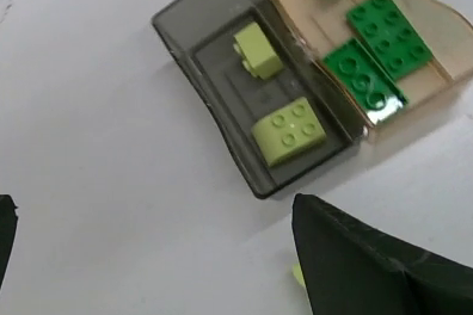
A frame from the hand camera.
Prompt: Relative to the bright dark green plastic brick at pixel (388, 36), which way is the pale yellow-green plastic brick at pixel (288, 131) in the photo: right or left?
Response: left

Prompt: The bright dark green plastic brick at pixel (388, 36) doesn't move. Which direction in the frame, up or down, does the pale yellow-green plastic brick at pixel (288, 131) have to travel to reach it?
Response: up

